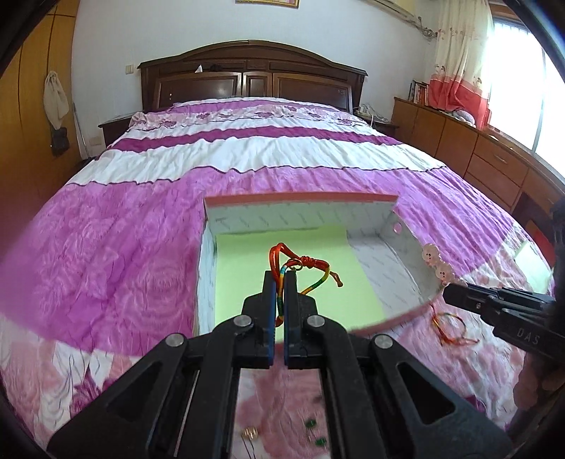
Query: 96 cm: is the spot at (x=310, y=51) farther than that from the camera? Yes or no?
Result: Yes.
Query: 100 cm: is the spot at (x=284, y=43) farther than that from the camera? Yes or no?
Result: Yes.
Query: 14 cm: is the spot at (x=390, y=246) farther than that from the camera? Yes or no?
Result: Yes.
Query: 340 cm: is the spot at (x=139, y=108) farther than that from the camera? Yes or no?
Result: No.
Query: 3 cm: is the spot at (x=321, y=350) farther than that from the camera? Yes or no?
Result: Yes.
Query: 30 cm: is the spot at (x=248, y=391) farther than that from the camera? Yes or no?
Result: No.
